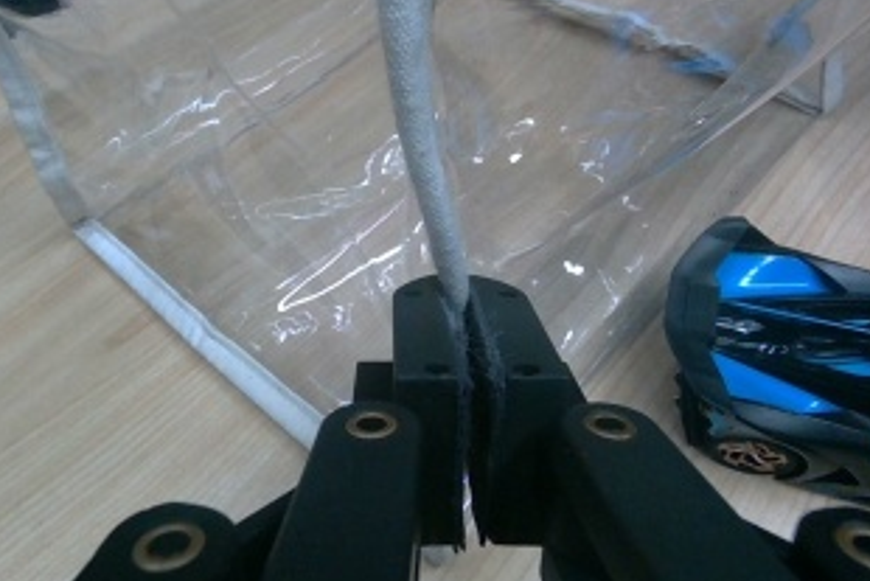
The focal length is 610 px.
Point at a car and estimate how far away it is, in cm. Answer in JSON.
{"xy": [834, 357], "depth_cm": 16.2}
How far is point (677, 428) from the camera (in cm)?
18.3
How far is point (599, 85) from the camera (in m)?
0.28
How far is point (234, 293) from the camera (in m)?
0.23
